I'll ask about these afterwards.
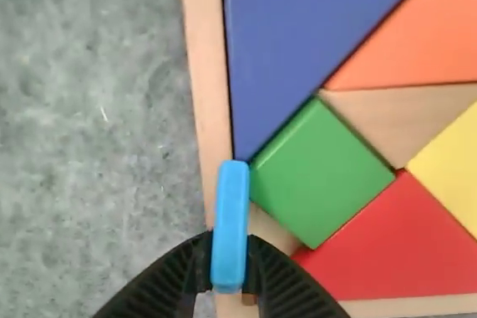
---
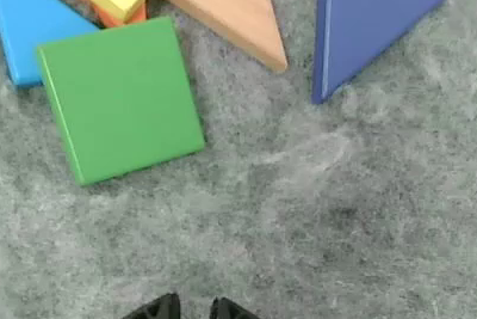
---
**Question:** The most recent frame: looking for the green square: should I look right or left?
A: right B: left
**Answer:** B: left

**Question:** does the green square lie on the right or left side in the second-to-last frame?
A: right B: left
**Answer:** A: right

